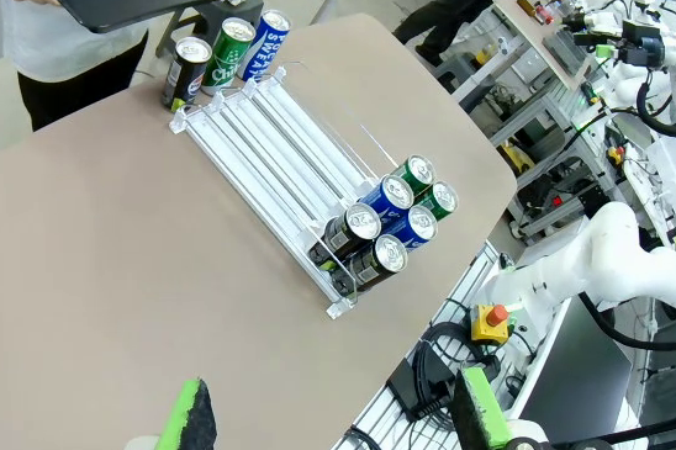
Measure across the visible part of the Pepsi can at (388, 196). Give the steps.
Physical size: about 5.3 cm
Endpoints: (378, 186), (404, 213)
Size in the image = sqrt((404 - 378)^2 + (213 - 186)^2) = 37 px
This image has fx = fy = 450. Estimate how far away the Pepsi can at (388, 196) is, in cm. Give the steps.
Depth = focal length * physical size / size in the image = 450 * 5.3 / 37 = 64.5 cm
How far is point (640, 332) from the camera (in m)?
2.786
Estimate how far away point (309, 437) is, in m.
0.556
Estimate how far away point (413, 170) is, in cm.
62.5
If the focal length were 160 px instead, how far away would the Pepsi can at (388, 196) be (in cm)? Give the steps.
Depth = focal length * physical size / size in the image = 160 * 5.3 / 37 = 22.9 cm
